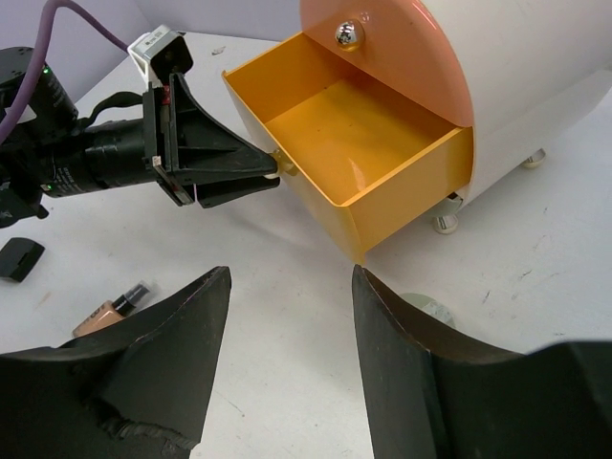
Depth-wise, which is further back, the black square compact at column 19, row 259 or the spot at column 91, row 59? spot at column 91, row 59
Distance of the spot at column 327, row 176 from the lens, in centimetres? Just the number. 35.7
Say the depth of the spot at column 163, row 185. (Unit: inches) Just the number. 12.2
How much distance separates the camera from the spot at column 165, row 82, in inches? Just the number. 13.9
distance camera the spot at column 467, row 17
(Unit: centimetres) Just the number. 21.7
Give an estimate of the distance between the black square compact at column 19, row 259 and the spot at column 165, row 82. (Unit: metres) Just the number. 0.395
